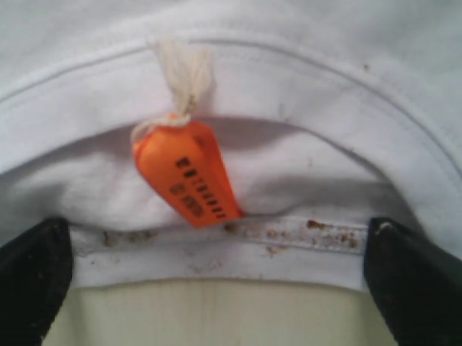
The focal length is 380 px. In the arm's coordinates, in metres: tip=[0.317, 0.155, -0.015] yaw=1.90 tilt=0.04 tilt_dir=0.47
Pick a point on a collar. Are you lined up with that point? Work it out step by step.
Collar: pixel (225, 250)
Going straight down, the gripper lands at: (220, 239)
Offset right in the picture: about 0.002 m
Offset up in the picture: about -0.006 m
Picture right, in the arm's axes = (cos(yaw), sin(yaw)) = (cos(1.90), sin(1.90)) = (-0.323, 0.946)
Picture up, in the arm's axes = (-sin(yaw), cos(yaw)) = (-0.946, -0.323)
Move = offset right * picture right + offset up * picture up = 0.002 * (-0.323, 0.946) + (-0.006) * (-0.946, -0.323) = (0.005, 0.004) m
Target = tip + move = (0.317, 0.155) + (0.005, 0.004) = (0.322, 0.159) m
Length of the move = sqrt(0.005^2 + 0.004^2) = 0.006 m
Lined up (within 0.02 m)? 0.006 < 0.02, so yes
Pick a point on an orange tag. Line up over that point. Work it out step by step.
Orange tag: pixel (183, 170)
Going straight down, the gripper lands at: (220, 239)
Offset right in the picture: about -0.009 m
Offset up in the picture: about 0.035 m
Picture right, in the arm's axes = (cos(yaw), sin(yaw)) = (cos(1.90), sin(1.90)) = (-0.323, 0.946)
Picture up, in the arm's axes = (-sin(yaw), cos(yaw)) = (-0.946, -0.323)
Move = offset right * picture right + offset up * picture up = -0.009 * (-0.323, 0.946) + 0.035 * (-0.946, -0.323) = (-0.030, -0.020) m
Target = tip + move = (0.317, 0.155) + (-0.030, -0.020) = (0.287, 0.135) m
Length of the move = sqrt((-0.030)^2 + (-0.020)^2) = 0.036 m
Lined up before the move (within 0.02 m)? 0.036 >= 0.02, so no
